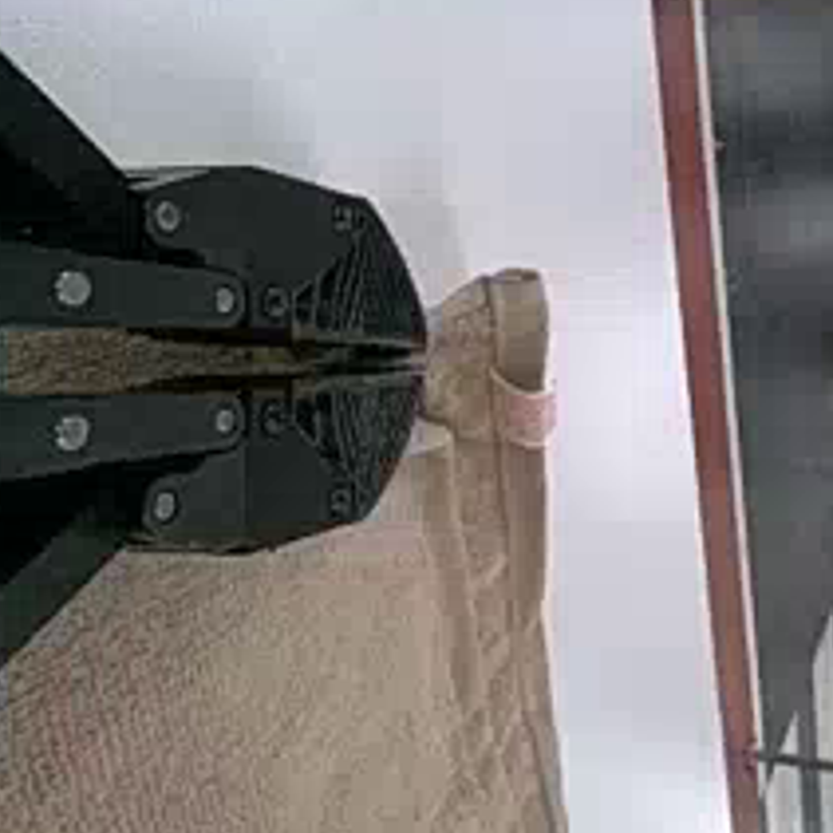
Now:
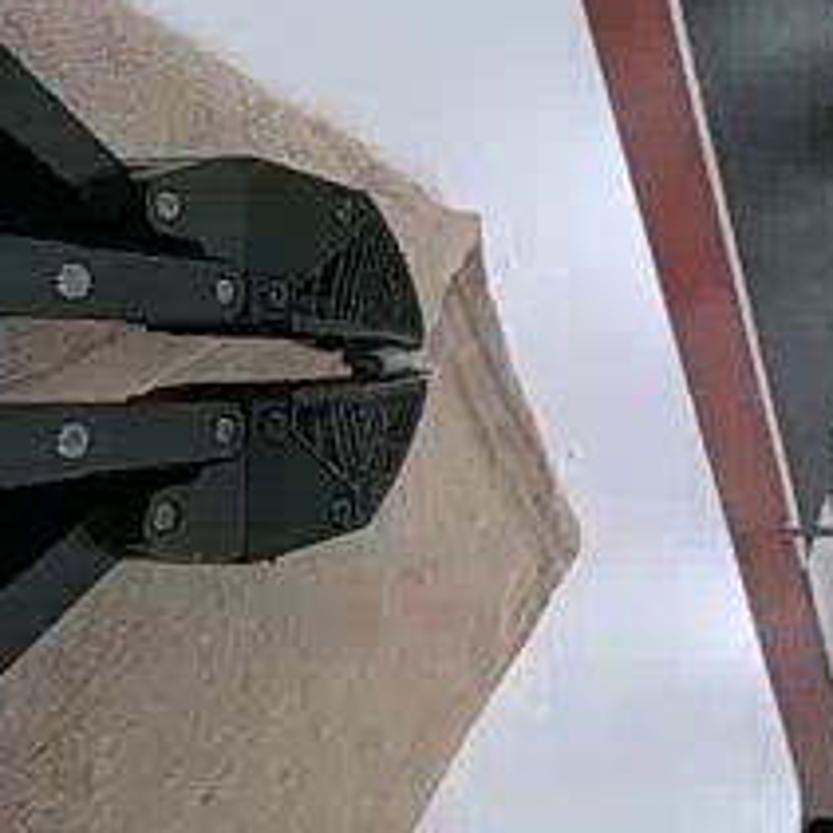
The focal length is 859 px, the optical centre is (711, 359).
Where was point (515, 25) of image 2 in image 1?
[621, 364]
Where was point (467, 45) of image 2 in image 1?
[576, 395]
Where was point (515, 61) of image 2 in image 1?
[615, 401]
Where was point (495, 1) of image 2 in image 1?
[607, 342]
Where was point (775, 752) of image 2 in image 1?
out of view
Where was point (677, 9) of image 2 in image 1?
[715, 213]
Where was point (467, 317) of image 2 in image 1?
[532, 721]
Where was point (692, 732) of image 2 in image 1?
out of view
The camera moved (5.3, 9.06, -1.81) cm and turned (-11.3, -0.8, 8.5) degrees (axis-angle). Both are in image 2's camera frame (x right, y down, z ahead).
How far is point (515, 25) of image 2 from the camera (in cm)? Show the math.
In image 1: (621, 364)
Lens distortion: small
With the camera's turn undone = (621, 364) rotated by (11.3, 0.8, -8.5) degrees = (621, 206)
Parallax in y = 206 − 25 = 181 px
Pixels from centre = 206 − 359 = -153 px
Depth = (focal length × move down − pixels from centre × move ahead) ÷ parallax = (859 × 9.06 − (-153) × (-1.81)) ÷ 181 = (7782.54 − 276.93) ÷ 181 = 7505.61 ÷ 181 = 41.5 cm
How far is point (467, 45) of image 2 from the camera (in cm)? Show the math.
In image 1: (576, 395)
Lens distortion: small
With the camera's turn undone = (576, 395) rotated by (11.3, 0.8, -8.5) degrees = (581, 244)
Parallax in y = 244 − 45 = 199 px
Pixels from centre = 244 − 359 = -115 px
Depth = (focal length × move down − pixels from centre × move ahead) ÷ parallax = (859 × 9.06 − (-115) × (-1.81)) ÷ 199 = (7782.54 − 208.15) ÷ 199 = 7574.39 ÷ 199 = 38.1 cm
